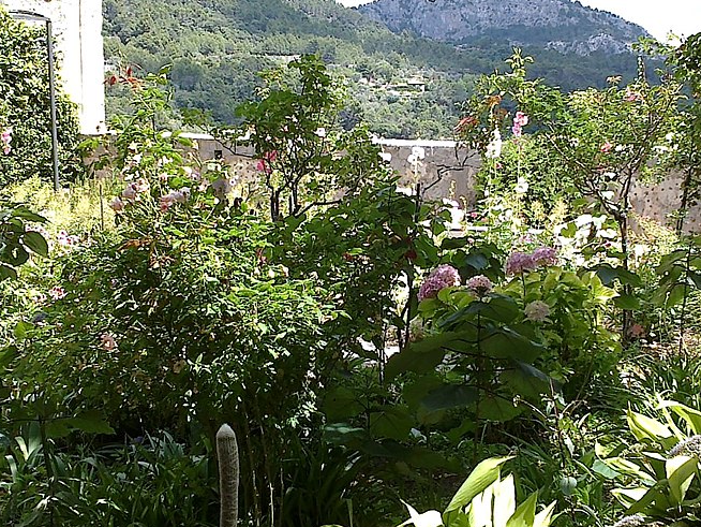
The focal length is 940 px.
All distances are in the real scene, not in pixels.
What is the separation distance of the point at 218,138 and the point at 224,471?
255 centimetres

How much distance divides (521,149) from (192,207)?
423cm

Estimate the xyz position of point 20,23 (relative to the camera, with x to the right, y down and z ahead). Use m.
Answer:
(-3.27, -2.39, 9.48)

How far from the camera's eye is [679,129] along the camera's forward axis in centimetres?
590

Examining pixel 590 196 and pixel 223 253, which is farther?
pixel 590 196

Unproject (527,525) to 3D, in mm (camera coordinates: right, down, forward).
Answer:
(412, 606, 2181)

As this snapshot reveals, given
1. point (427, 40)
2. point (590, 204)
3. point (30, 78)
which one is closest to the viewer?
point (590, 204)

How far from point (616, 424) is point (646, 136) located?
294cm

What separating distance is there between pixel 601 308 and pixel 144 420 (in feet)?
6.85

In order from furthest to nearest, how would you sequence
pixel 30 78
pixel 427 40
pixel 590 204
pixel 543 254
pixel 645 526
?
1. pixel 427 40
2. pixel 30 78
3. pixel 590 204
4. pixel 543 254
5. pixel 645 526

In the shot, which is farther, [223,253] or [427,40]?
[427,40]

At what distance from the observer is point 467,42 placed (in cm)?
1068

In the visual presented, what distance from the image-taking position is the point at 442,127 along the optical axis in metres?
8.81

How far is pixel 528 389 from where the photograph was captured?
230 cm

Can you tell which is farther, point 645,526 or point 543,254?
point 543,254

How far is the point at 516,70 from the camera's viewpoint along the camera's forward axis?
6303 millimetres

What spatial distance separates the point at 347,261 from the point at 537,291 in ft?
4.44

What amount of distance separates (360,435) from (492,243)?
1.54 metres

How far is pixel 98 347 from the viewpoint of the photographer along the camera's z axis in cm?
245

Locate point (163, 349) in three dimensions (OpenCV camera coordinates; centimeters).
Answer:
(-45, 21, 230)

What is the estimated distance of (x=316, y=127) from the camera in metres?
3.94

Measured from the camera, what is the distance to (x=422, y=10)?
39.1 feet

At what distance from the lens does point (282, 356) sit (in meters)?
2.29
